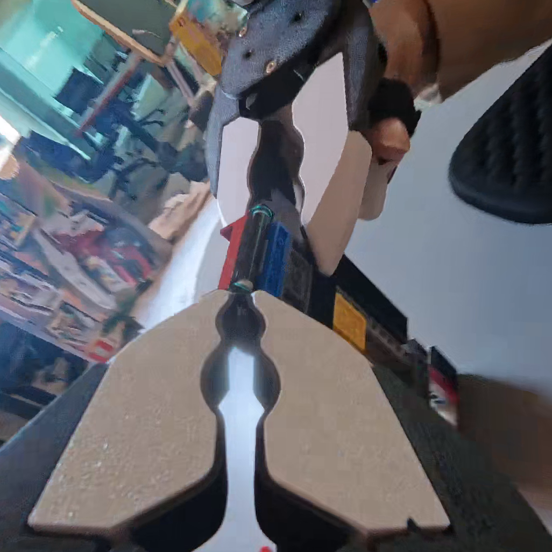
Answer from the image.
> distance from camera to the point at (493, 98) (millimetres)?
401 millimetres.
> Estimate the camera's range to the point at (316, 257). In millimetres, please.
176 millimetres.
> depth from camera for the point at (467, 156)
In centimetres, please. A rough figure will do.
35 centimetres.
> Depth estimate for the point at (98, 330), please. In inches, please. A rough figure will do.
24 inches.
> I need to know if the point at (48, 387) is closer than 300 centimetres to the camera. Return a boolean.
True
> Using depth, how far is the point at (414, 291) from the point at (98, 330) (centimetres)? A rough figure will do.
47 centimetres.
